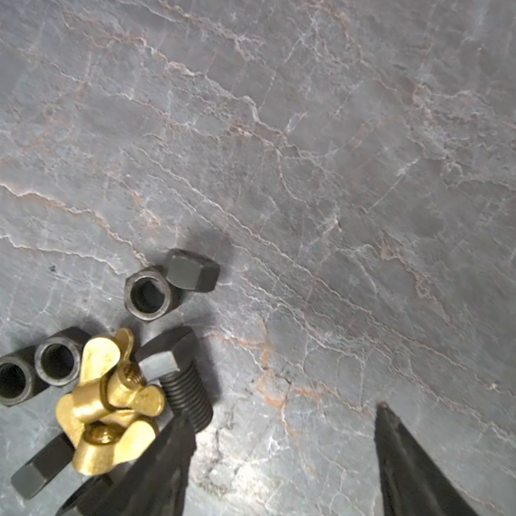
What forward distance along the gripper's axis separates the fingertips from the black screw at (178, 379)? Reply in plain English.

Along where the gripper points, the separation between its tips and the black screw at (178, 379) is 29mm.

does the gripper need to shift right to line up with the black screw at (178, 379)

nope

